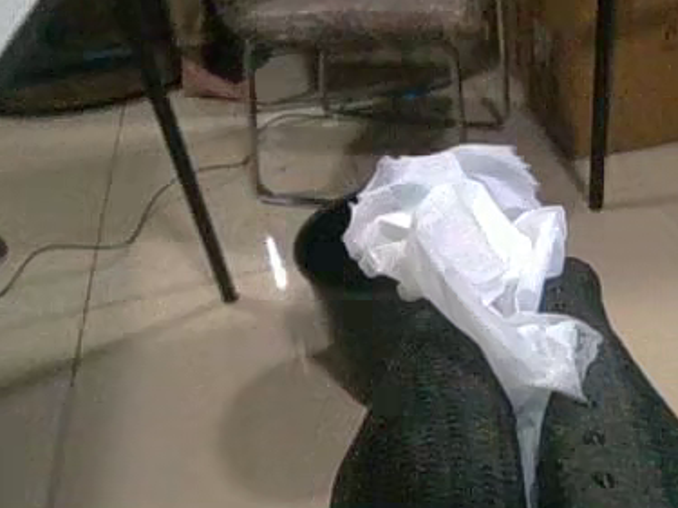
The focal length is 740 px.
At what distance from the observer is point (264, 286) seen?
1317 millimetres

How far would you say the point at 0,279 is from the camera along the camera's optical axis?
1.466m

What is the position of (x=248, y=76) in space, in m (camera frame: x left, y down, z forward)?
(0.162, -0.324, 1.358)

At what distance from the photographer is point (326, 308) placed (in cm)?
95.7

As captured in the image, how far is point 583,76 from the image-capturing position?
135.5 centimetres

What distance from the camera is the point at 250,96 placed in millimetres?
1387

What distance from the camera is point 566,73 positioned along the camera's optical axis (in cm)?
138.7

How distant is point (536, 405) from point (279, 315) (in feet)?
3.930

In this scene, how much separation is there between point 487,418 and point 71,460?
3.763 feet

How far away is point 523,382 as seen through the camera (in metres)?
0.066

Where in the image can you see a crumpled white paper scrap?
(467, 243)

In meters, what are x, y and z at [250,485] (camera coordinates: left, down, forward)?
(0.117, 0.312, 1.011)

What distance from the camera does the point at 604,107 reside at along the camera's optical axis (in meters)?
1.215
